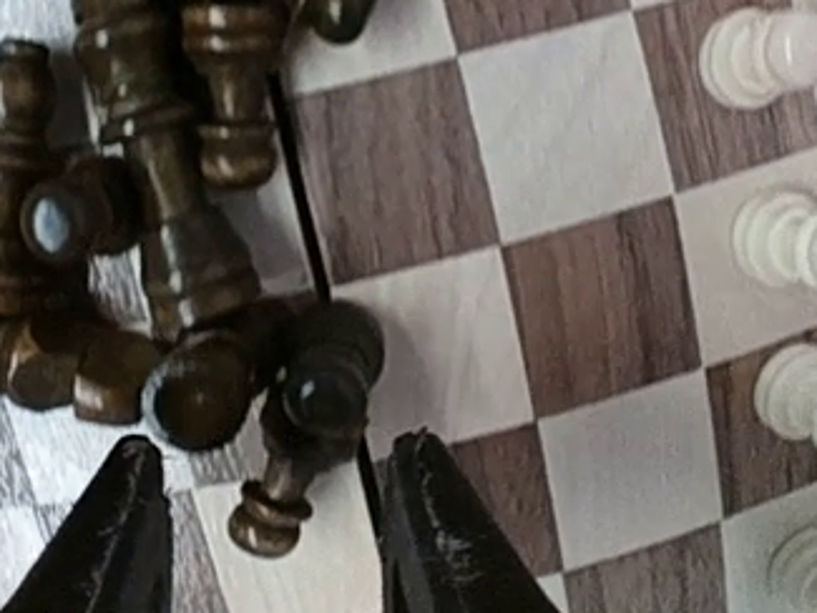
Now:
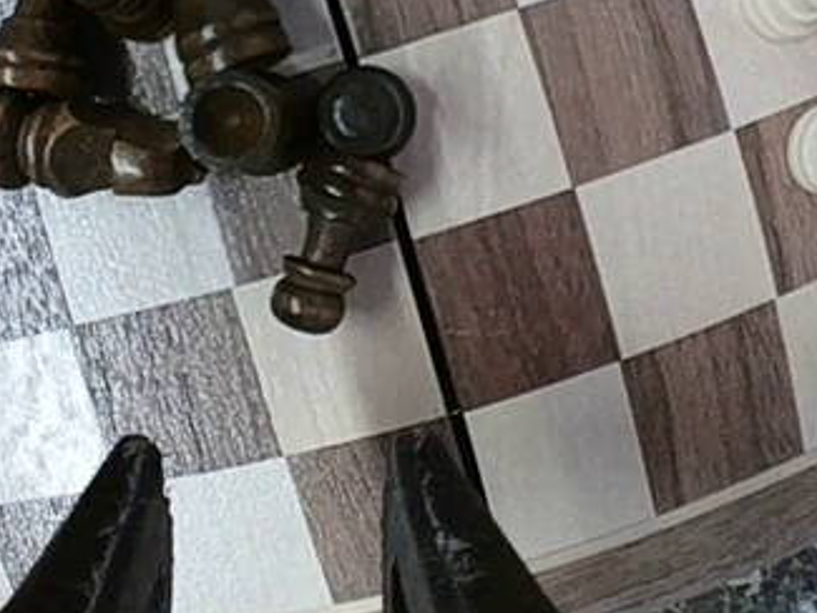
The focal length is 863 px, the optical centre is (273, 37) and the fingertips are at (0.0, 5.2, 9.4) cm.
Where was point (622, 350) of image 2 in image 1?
[565, 564]
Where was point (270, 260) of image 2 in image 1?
[230, 470]
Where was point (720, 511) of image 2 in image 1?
out of view
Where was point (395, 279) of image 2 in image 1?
[351, 495]
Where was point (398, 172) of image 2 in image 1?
[360, 419]
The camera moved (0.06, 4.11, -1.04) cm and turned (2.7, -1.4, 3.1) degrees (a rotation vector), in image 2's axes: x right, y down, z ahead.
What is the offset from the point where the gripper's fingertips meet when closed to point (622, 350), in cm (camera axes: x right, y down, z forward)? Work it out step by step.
In image 1: (565, 564)
Lens distortion: too large to triangulate
Estimated depth ~ 12.8 cm
Right of the camera ~ 5.7 cm
Down from the camera ~ 5.2 cm
Offset = (right, down, depth) - fingertips = (5.7, 5.2, 12.8) - (0.0, 5.2, 9.4) = (5.7, 0.0, 3.4) cm
If I closed now, would that point be between the fingertips? no
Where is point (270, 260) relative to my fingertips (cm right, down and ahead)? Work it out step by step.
In image 1: (230, 470)
Lens distortion: too large to triangulate
Estimated depth ~ 13.7 cm
Right of the camera = (x - centre x) * depth / focal length = (270 - 273) * 13.7 / 863 = 0.0 cm
Down from the camera = (y - centre y) * depth / focal length = (260 - 37) * 13.7 / 863 = 3.5 cm
Offset = (right, down, depth) - fingertips = (0.0, 3.5, 13.7) - (0.0, 5.2, 9.4) = (0.0, -1.7, 4.3) cm
If I closed now, would that point be between the fingertips? no
